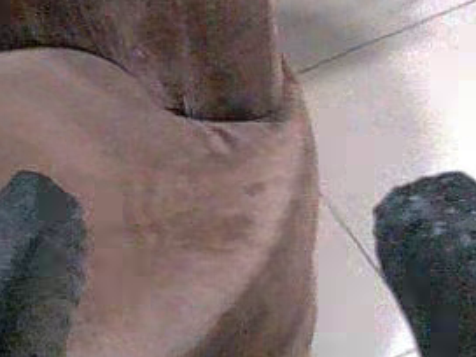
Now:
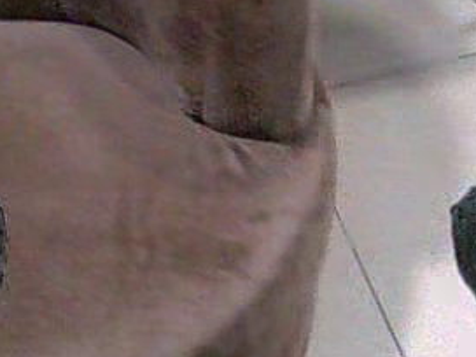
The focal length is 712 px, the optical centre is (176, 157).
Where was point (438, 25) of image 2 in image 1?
[380, 2]
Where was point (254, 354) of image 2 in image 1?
[271, 318]
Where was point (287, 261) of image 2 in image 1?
[287, 226]
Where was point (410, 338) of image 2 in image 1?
hidden
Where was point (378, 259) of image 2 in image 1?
[366, 225]
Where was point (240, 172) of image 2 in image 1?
[229, 152]
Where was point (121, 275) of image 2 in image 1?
[138, 261]
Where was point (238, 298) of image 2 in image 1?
[249, 264]
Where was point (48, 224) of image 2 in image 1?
hidden
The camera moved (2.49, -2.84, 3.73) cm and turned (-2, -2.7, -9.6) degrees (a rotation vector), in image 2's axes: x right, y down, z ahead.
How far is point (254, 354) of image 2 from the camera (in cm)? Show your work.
In image 1: (271, 318)
Lens distortion: small
Corrected for the turn = (271, 318) rotated by (2, 2.7, 9.6) degrees = (278, 309)
Shift in y = 309 - 354 = -45 px
Pixels from centre = 309 - 157 = 152 px
Depth = (focal length * move down - pixels from centre * move ahead) / shift = (712 * (-2.84) - 152 * 3.73) / (-45) = (-2022.08 - 566.96) / (-45) = -2589.04 / (-45) = 57.5 cm
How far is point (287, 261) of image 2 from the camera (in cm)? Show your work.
In image 1: (287, 226)
Lens distortion: small
Corrected for the turn = (287, 226) rotated by (2, 2.7, 9.6) degrees = (310, 222)
Shift in y = 222 - 261 = -39 px
Pixels from centre = 222 - 157 = 65 px
Depth = (focal length * move down - pixels from centre * move ahead) / shift = (712 * (-2.84) - 65 * 3.73) / (-39) = (-2022.08 - 242.45) / (-39) = -2264.53 / (-39) = 58.1 cm
